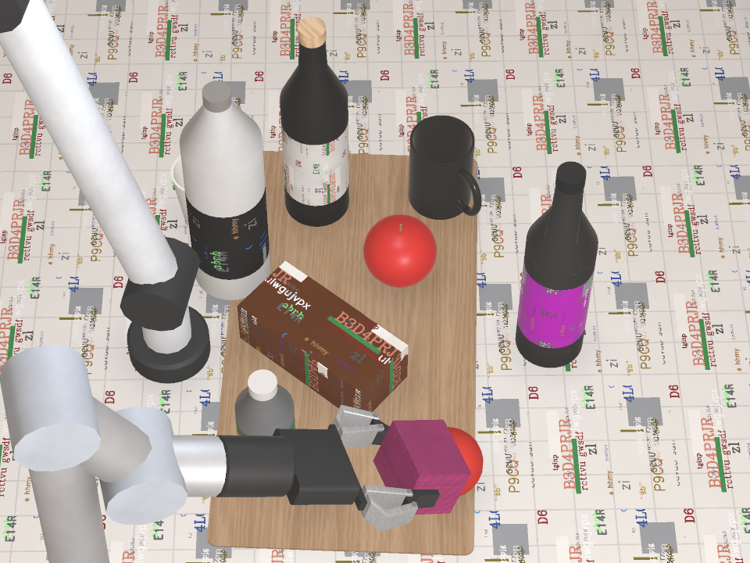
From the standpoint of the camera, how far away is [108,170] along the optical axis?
1.961 meters

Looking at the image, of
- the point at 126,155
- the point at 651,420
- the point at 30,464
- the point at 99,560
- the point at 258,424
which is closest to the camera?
the point at 30,464

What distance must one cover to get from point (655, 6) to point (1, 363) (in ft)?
3.125

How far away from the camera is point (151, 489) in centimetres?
166.8

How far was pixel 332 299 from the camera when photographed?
220.1 centimetres

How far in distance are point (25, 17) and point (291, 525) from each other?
2.062 ft

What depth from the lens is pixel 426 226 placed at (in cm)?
226.2

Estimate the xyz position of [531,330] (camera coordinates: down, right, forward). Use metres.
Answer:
(0.054, 0.172, 2.186)

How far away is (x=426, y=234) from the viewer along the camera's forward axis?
225.1cm

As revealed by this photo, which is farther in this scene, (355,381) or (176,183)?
(176,183)

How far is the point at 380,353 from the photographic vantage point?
2.159m

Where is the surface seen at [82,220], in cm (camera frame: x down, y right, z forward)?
(-7.2, -34.5, 234.8)

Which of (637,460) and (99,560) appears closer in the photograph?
(99,560)

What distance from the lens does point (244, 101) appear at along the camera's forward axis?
8.059 feet

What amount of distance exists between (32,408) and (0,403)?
654mm

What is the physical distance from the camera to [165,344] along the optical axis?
7.157 feet

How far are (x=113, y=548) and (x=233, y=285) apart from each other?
1.113 feet

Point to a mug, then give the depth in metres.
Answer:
[442,169], 2.270 metres
